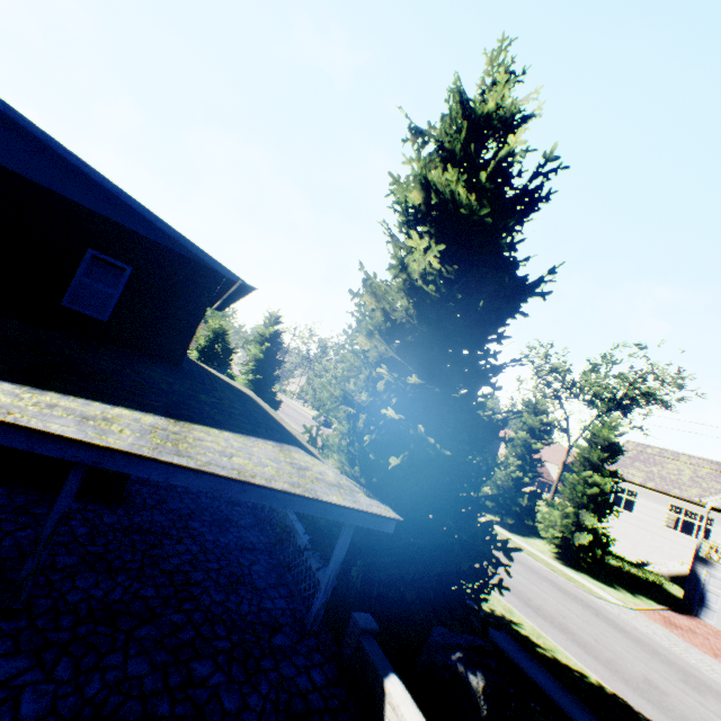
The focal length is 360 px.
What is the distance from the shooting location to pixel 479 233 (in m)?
9.12

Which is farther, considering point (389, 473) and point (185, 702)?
point (389, 473)

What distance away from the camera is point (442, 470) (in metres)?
8.61

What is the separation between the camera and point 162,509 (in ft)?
34.3

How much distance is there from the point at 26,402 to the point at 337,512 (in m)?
5.45

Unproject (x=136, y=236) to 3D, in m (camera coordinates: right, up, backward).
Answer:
(-6.01, 3.35, -9.70)

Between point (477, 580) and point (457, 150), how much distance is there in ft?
35.3

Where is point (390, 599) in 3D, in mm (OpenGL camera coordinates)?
(809, -6485, -9766)

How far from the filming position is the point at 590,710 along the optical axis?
28.9 ft

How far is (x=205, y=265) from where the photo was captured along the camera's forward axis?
1047 cm

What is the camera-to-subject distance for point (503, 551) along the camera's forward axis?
8828mm

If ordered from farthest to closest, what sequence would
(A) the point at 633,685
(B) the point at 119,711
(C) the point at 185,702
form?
(A) the point at 633,685 > (C) the point at 185,702 > (B) the point at 119,711

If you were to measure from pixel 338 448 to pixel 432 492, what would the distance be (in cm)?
310

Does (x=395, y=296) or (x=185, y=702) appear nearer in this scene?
(x=185, y=702)

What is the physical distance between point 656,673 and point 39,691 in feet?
59.1

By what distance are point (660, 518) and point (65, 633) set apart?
38084 millimetres

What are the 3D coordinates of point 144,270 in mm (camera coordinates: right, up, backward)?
(-5882, 2442, -9828)

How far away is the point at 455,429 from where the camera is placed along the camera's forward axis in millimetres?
8898

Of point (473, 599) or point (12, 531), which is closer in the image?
point (12, 531)

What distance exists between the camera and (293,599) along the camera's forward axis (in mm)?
8664

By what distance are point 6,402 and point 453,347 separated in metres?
8.47

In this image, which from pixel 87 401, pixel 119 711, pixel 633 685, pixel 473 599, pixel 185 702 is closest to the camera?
pixel 119 711

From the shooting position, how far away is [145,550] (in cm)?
832
